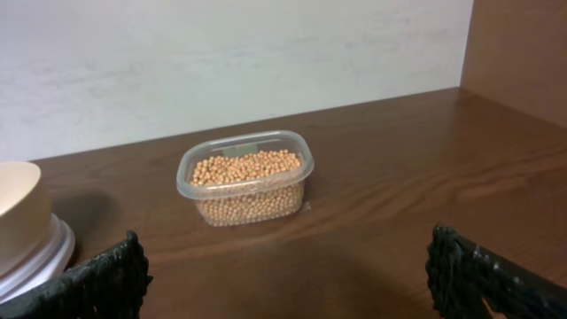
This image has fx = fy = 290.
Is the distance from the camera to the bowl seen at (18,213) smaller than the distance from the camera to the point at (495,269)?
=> no
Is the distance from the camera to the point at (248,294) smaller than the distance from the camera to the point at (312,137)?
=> yes
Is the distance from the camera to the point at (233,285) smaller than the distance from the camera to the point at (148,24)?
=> yes
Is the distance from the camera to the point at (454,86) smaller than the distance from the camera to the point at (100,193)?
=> no
